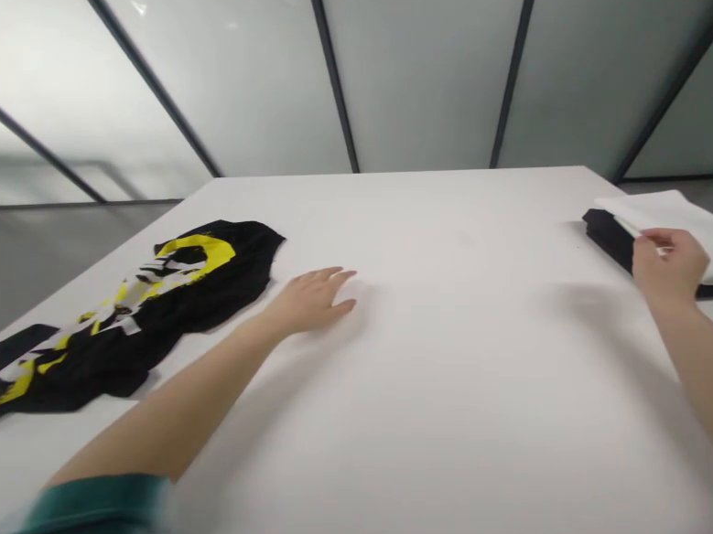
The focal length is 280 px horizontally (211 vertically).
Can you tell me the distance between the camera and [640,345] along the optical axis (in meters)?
0.327

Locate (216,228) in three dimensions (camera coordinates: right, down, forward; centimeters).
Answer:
(-30.6, -12.1, 71.2)

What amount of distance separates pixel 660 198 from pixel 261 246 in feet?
2.735

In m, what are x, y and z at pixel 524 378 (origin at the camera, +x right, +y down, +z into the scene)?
(0.203, 0.179, 0.329)

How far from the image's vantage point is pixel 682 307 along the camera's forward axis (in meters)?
0.254

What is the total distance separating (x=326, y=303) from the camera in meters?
0.401

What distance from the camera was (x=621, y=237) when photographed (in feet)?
1.439

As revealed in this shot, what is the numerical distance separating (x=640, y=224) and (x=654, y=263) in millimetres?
244

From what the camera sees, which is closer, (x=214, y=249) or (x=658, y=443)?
(x=658, y=443)

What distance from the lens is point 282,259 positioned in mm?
606

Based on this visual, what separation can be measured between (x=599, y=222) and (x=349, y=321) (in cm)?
54.3

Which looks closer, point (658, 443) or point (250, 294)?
point (658, 443)

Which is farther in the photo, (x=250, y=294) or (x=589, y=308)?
(x=250, y=294)

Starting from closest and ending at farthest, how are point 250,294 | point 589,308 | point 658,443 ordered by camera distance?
point 658,443 → point 589,308 → point 250,294

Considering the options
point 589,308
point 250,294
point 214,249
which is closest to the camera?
point 589,308

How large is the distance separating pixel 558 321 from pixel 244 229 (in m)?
0.663

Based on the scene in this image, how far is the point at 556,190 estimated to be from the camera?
0.622 m

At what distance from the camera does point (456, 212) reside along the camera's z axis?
1.982 ft

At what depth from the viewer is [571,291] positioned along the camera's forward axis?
0.409 meters

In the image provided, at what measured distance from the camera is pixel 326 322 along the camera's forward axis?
0.395 metres

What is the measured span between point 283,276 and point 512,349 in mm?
408

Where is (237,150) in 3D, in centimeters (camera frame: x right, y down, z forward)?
(-80.2, -108.4, 208.6)

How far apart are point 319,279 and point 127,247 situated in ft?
1.704
